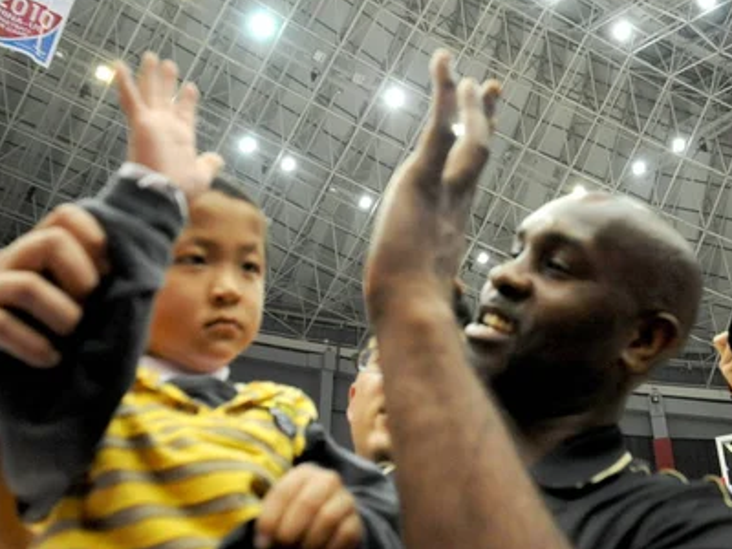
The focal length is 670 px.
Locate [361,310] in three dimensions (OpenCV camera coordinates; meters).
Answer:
(-0.17, 1.08, 19.98)

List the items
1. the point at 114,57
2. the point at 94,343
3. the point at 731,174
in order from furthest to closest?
1. the point at 731,174
2. the point at 114,57
3. the point at 94,343

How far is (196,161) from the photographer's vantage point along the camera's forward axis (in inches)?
34.5

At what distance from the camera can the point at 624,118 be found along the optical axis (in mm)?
17904

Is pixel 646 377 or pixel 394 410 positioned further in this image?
pixel 646 377

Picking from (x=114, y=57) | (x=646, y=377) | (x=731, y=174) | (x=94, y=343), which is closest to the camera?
(x=94, y=343)

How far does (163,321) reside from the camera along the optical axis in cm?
104

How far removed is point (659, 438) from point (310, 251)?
11344 millimetres

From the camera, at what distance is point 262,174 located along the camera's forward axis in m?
16.7

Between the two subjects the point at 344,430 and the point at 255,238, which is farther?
the point at 344,430

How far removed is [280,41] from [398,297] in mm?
15141

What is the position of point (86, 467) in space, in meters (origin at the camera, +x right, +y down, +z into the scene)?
(-0.33, 0.23, 0.75)

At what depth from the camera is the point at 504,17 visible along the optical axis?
643 inches

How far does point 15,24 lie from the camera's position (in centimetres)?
873

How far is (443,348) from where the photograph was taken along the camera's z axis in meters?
0.73

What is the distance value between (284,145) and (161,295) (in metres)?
15.3

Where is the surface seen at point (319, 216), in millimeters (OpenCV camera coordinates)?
(-1251, -1494, 17544)

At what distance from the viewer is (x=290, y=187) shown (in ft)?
57.6

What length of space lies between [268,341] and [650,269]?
734 inches

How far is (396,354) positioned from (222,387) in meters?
0.39

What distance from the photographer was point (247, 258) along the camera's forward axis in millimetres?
1138

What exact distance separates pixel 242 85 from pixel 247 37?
1591 millimetres

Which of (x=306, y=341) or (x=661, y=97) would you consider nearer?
(x=661, y=97)
